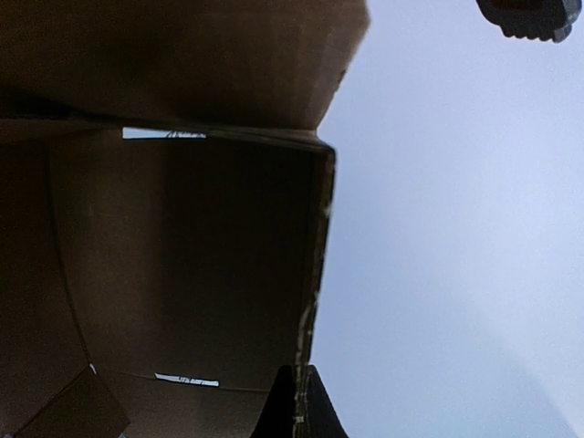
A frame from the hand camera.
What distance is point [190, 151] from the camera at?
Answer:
about 3.6 inches
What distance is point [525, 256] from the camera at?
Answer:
about 17.7 inches
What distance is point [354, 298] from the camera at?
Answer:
about 19.9 inches
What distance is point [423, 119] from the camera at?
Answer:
about 18.7 inches
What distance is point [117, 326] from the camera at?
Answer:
about 4.1 inches
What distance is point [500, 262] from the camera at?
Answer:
about 18.1 inches
